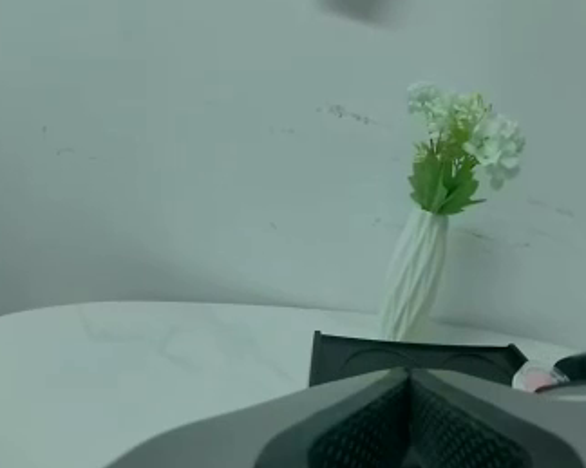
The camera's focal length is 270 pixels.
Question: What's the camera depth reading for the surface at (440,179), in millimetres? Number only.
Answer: 263

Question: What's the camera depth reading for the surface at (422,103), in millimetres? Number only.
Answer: 235

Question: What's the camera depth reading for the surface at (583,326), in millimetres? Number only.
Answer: 378

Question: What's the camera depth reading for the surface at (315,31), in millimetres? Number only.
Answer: 364

